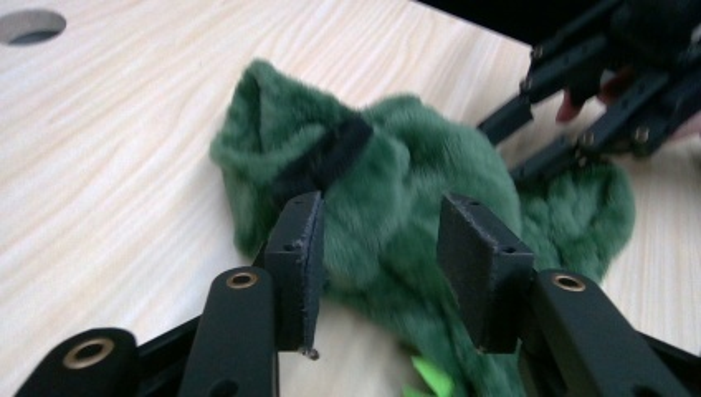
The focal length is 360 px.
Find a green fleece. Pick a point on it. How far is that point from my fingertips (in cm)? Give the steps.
Where the fingertips would meet: at (381, 222), depth ≈ 11.4 cm
Green fleece: at (429, 157), depth ≈ 16.6 cm
Forward = object depth − fingertip depth = 16.6 − 11.4 = 5.2 cm
Right of the fingertips ≈ 2.7 cm
Down from the fingertips ≈ -2.6 cm
Straight-line distance = √(forward² + right² + down²) = √(5.2² + 2.7² + (-2.6)²) = 6.4 cm
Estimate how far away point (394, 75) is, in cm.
29.9
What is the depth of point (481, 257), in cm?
7.7
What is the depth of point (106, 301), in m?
0.17
